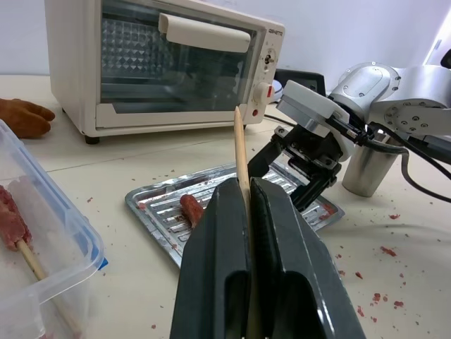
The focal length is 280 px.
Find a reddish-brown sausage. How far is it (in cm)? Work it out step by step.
Pixel: (190, 207)
Edge pixels: (183, 214), (200, 204)
Size in the image = sqrt((200 - 183)^2 + (214 - 204)^2) = 20 px
Real size ≈ 2.0 cm
Depth = focal length * real size / size in the image = 280 * 2.0 / 20 = 28.0 cm
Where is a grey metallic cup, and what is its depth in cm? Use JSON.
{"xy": [368, 164], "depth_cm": 38.1}
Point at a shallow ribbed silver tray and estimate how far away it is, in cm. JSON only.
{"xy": [158, 206], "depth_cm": 28.3}
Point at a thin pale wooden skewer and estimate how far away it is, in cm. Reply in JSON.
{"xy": [240, 152], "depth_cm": 12.6}
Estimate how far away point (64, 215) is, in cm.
15.9
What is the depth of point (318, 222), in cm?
30.8
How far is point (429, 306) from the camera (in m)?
0.243
